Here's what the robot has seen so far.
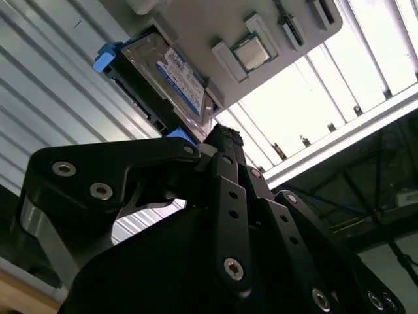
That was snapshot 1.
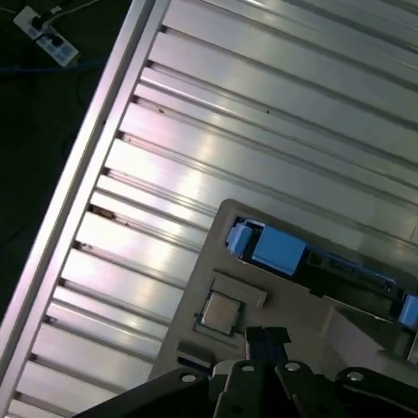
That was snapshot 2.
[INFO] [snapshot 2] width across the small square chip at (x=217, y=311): 3.4 centimeters
